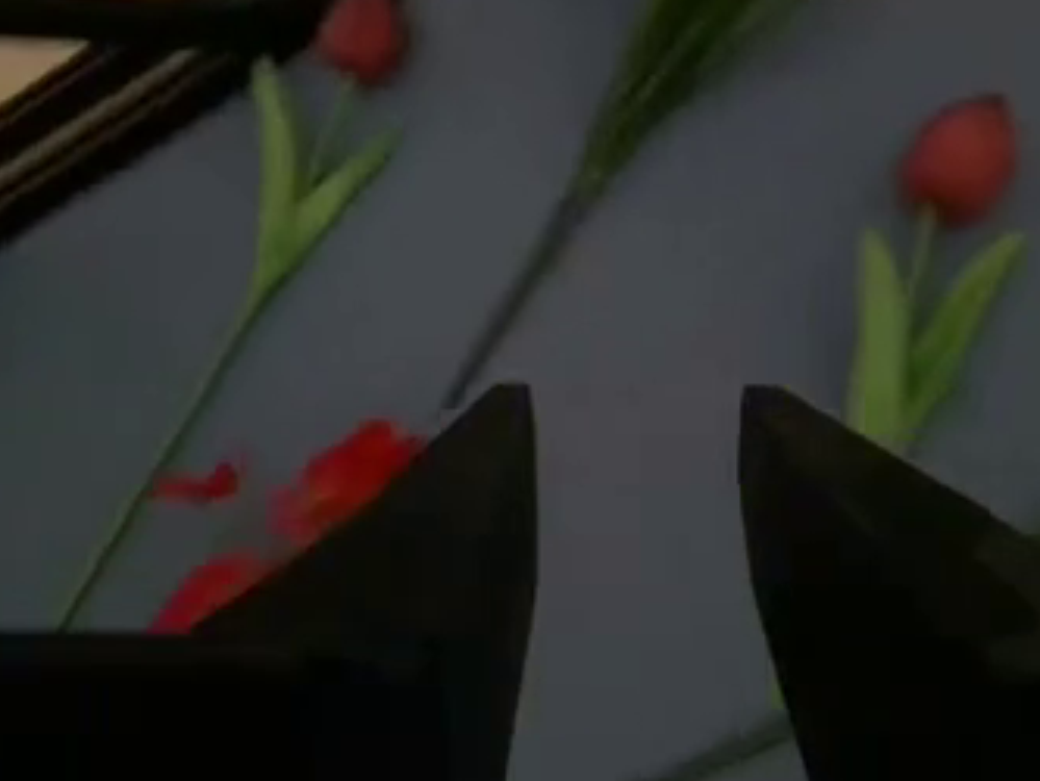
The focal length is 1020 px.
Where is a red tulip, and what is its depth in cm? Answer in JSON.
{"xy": [960, 164], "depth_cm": 34.1}
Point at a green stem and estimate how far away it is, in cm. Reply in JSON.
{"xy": [260, 298], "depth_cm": 44.7}
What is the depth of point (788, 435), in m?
0.092
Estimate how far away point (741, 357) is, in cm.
36.5
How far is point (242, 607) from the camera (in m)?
0.061
